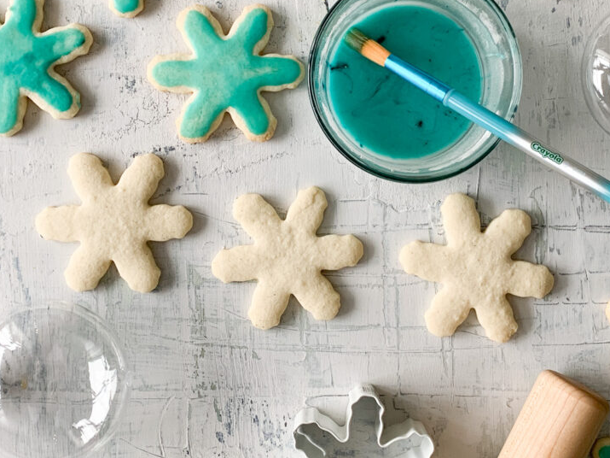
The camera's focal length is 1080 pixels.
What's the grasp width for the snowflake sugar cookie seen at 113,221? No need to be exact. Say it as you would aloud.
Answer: Sixty-seven millimetres
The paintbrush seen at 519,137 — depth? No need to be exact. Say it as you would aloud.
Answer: Four hundred seventy millimetres
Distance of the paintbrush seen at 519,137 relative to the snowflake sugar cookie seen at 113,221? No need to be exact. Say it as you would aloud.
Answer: One hundred ninety millimetres
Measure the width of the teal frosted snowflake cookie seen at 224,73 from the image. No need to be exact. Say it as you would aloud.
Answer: Sixty-eight millimetres
